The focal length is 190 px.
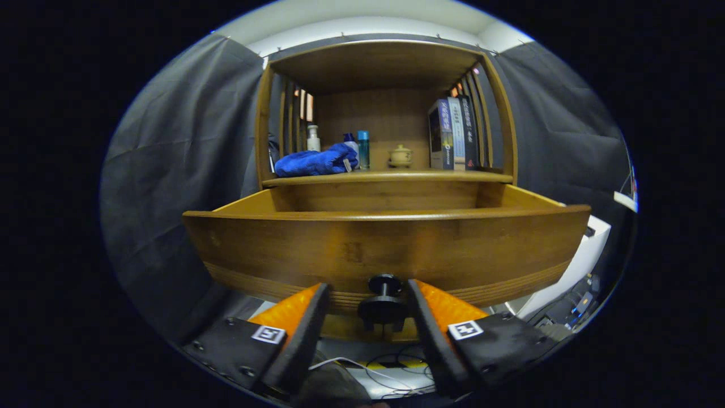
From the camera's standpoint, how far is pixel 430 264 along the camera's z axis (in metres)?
0.152

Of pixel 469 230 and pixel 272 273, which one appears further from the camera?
pixel 272 273

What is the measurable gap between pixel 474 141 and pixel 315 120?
2.014 ft

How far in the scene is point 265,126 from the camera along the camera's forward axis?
1.185 feet

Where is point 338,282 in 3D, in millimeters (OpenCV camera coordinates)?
(-28, 80, 170)

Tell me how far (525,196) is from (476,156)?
0.288 m

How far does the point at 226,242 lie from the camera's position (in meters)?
0.174

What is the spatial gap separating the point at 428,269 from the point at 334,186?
1.152ft

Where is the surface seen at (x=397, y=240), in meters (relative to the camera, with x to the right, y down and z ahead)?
(0.025, 0.027, 0.146)

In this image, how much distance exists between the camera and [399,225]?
0.142m

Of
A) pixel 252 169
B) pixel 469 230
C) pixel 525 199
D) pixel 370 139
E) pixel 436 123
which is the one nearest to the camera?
pixel 469 230

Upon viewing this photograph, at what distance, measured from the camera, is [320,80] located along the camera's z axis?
48.7 cm

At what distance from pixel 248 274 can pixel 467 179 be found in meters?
0.409

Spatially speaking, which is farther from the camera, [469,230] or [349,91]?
[349,91]

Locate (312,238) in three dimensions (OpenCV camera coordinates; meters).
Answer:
(-0.046, 0.026, 0.154)

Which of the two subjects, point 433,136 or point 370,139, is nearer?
point 433,136

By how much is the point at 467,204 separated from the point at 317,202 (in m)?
0.392

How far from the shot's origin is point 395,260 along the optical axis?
0.502 ft

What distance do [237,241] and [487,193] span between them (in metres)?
0.489

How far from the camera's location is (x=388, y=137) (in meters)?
0.670

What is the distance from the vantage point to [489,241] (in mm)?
138

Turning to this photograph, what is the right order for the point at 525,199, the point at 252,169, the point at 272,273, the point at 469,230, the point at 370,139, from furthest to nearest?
1. the point at 252,169
2. the point at 370,139
3. the point at 525,199
4. the point at 272,273
5. the point at 469,230

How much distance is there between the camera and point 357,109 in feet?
2.120
